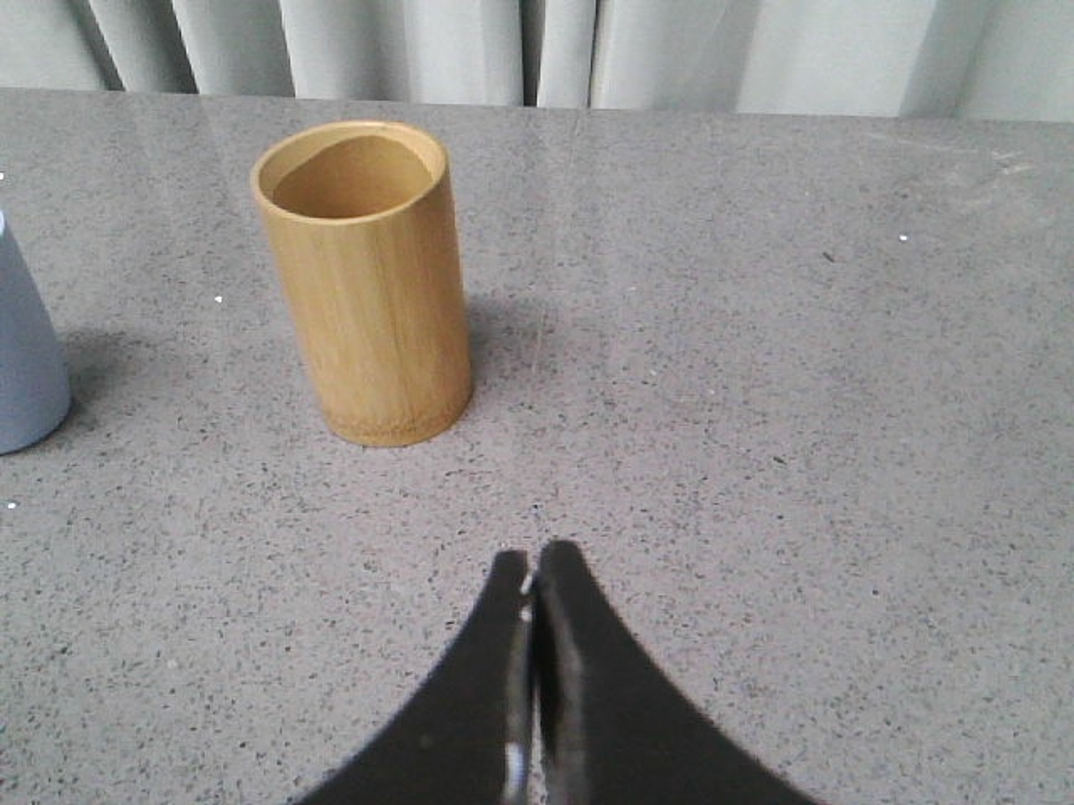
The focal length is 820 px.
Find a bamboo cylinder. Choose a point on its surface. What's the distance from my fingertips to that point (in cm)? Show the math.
Where the fingertips would meet: at (552, 609), depth ≈ 11.7 cm
Bamboo cylinder: at (353, 193), depth ≈ 37.6 cm
Forward = object depth − fingertip depth = 37.6 − 11.7 = 25.9 cm
Right of the fingertips ≈ -8.4 cm
Down from the fingertips ≈ -11.8 cm
Distance = √(forward² + right² + down²) = √(25.9² + (-8.4)² + (-11.8)²) = 29.7 cm
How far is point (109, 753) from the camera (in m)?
0.293
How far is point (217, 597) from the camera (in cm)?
33.7
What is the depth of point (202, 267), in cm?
50.1
